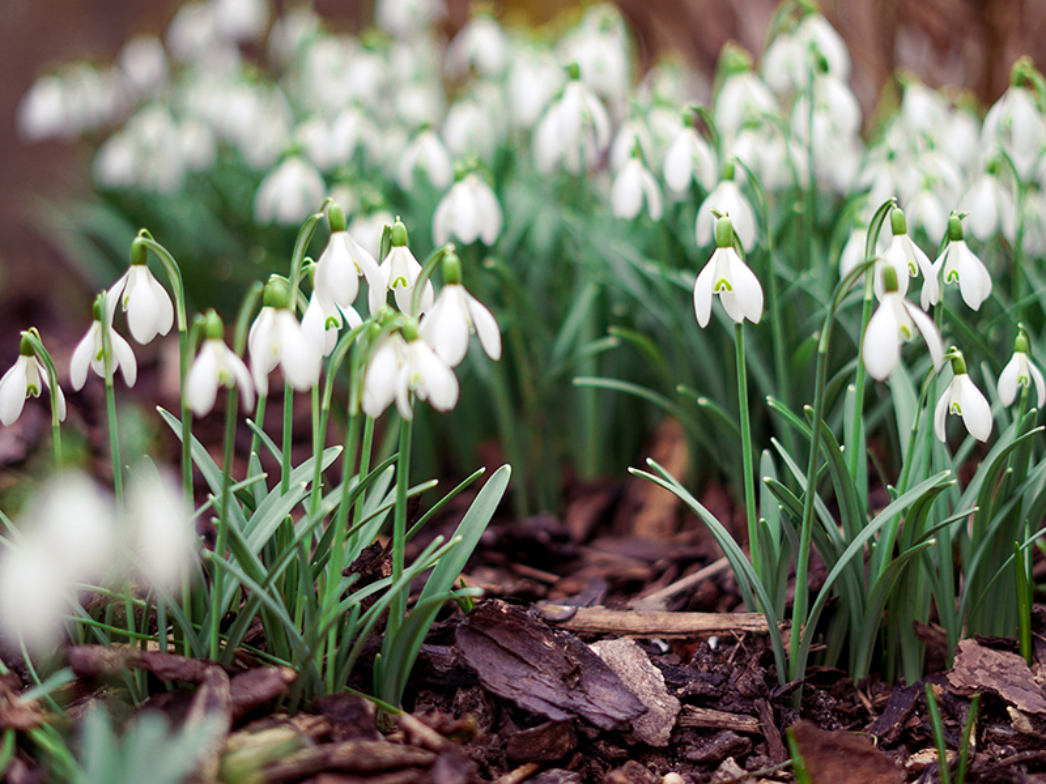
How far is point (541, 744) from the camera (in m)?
0.597
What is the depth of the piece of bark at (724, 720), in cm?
61.6
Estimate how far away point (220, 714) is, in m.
0.557
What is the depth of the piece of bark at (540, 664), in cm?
60.8
